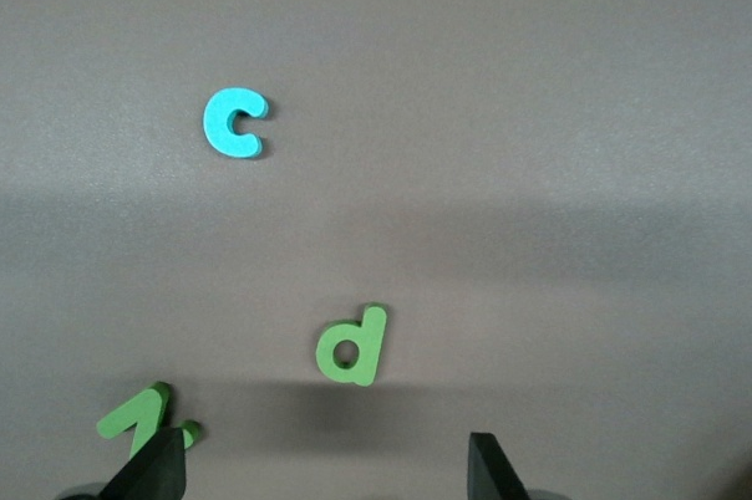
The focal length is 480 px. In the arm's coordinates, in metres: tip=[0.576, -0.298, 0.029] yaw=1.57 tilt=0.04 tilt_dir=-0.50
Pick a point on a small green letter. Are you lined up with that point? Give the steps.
Small green letter: at (366, 335)
Going straight down, the gripper lands at: (334, 411)
Gap right in the picture ≈ 0.014 m
Gap up in the picture ≈ 0.034 m
Picture right, in the arm's axes = (cos(yaw), sin(yaw)) = (cos(1.57), sin(1.57)) = (0.001, 1.000)
Picture up, in the arm's axes = (-sin(yaw), cos(yaw)) = (-1.000, 0.001)
Move = gap right × picture right + gap up × picture up = 0.014 × (0.001, 1.000) + 0.034 × (-1.000, 0.001) = (-0.034, 0.014) m
Target = tip + move = (0.576, -0.298) + (-0.034, 0.014) = (0.542, -0.284) m
Distance to move = √((-0.034)² + 0.014²) = 0.037 m
Lined up (within 0.02 m)? 0.037 ≥ 0.02, so no
